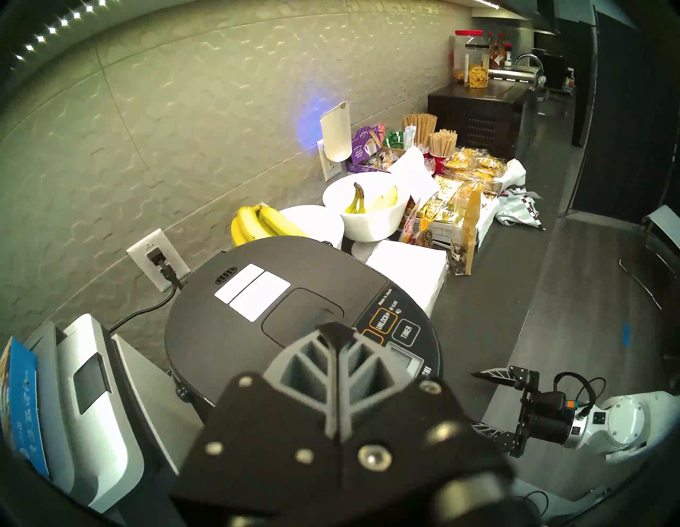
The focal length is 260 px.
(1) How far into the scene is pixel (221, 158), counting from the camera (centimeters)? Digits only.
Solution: 51.0
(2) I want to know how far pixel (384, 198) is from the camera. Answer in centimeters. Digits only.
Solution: 70.8
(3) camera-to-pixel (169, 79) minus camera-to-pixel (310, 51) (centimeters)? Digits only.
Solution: -17.7
